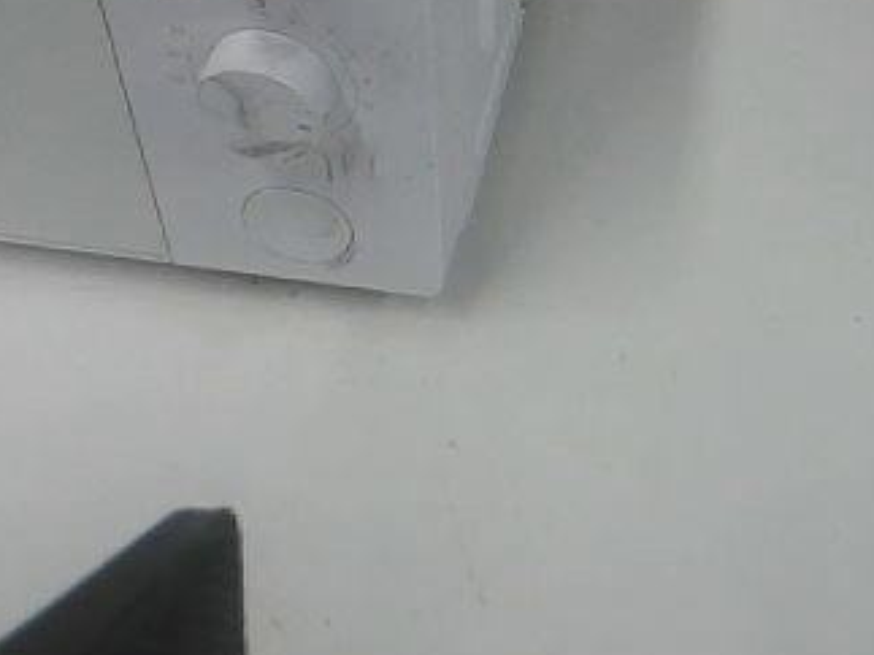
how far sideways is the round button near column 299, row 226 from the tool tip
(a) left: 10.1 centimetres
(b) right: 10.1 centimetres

a

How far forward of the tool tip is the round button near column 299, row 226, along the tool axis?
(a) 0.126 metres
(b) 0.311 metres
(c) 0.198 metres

b

